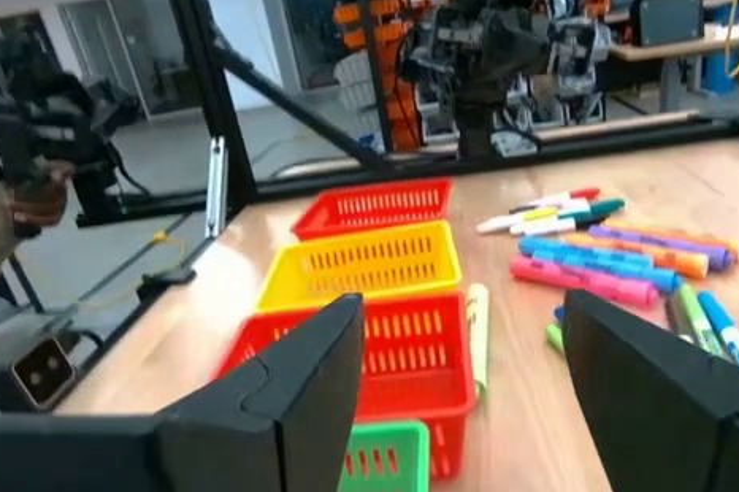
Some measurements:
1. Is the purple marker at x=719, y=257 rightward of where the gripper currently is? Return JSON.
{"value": true}
